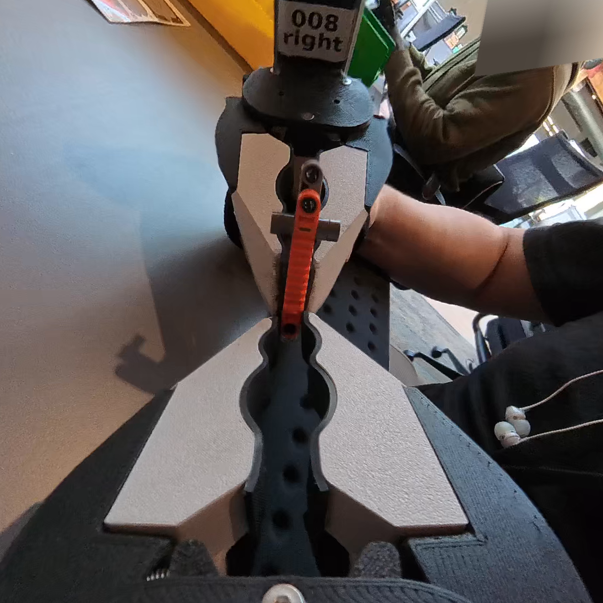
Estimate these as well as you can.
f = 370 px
**Determine whether the surface at x=174, y=133 or the orange beam at x=299, y=264 is closer to the camera.**
The orange beam at x=299, y=264

**Which is closer to the camera if you compare the surface at x=536, y=402 and the surface at x=475, y=261?**
The surface at x=536, y=402

**Need to know the nearer one: the surface at x=456, y=441 or the surface at x=168, y=139.**
The surface at x=456, y=441

**Less than 30mm between the lens and the surface at x=265, y=590?**
No

**Report the point-to-point distance between the surface at x=561, y=458 and the orange beam at x=299, y=264. Use mm.**
~214mm

